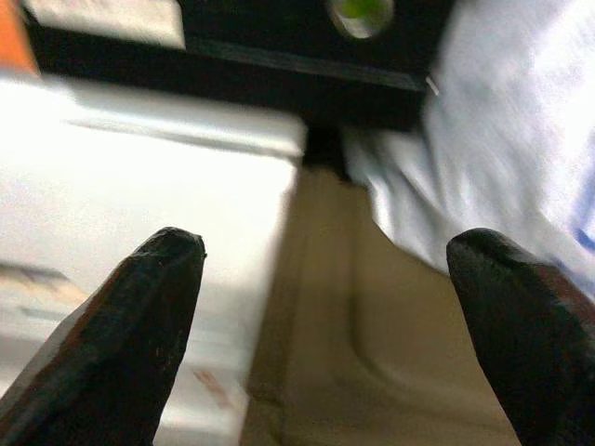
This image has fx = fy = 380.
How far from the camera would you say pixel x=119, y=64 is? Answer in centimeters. I'd estimate 18.7 centimeters.
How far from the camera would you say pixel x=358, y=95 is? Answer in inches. Close to 7.6 inches.
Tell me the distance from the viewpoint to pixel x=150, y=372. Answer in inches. It's 2.7 inches away.
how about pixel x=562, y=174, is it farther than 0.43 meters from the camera No.
